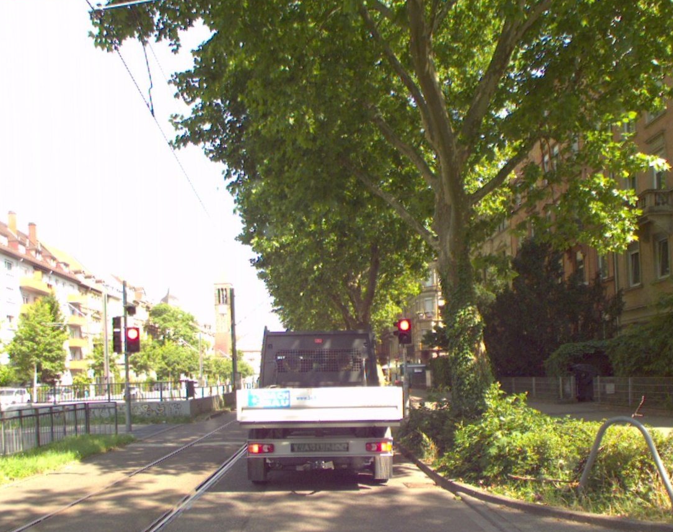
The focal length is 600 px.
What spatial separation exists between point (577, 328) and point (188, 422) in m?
18.6

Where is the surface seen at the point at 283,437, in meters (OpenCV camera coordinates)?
(-0.77, 2.40, 8.24)

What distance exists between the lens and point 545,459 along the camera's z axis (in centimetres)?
699

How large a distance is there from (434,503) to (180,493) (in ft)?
11.0

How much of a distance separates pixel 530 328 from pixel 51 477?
21368 mm

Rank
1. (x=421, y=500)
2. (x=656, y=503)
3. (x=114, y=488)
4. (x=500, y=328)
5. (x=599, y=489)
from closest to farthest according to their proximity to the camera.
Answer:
(x=656, y=503) → (x=599, y=489) → (x=421, y=500) → (x=114, y=488) → (x=500, y=328)

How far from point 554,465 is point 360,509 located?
235cm

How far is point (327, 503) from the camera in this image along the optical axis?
7.10m

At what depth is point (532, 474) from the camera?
6830mm

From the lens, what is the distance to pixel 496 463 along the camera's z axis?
746 centimetres

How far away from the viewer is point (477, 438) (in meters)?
7.81

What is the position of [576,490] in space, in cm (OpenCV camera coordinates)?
(255, 237, 624)

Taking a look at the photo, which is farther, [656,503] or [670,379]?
[670,379]

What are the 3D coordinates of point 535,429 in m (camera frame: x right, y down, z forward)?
(2.57, 2.10, 7.69)

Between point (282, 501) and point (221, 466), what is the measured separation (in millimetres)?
3051

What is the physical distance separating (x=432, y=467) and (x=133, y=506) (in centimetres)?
451

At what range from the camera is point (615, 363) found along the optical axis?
1907 cm

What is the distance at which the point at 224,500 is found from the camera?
23.2ft

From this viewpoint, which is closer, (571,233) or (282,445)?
(282,445)

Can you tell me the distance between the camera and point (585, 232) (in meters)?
13.9

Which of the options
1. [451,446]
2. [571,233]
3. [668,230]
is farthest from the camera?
[668,230]

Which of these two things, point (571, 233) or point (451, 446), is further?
point (571, 233)

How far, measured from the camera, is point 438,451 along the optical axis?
10.2 meters
